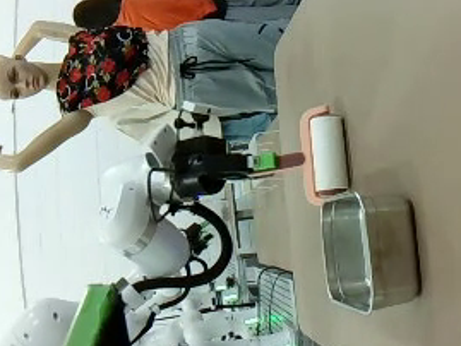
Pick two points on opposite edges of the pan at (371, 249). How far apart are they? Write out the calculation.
Real span ≈ 11.4 cm
Edges: (365, 195), (376, 309)
Apparent span = √((376 − 365)² + (309 − 195)²) = 115 px
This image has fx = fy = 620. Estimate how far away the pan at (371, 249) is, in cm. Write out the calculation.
Depth = focal length × real span / apparent span = 620 × 11.4 / 115 = 61.5 cm
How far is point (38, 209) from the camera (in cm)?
450.2
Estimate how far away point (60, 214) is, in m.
4.55
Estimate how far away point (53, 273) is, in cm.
448.1
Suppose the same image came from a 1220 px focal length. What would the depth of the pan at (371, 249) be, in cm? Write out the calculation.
Depth = focal length × real span / apparent span = 1220 × 11.4 / 115 = 120.9 cm
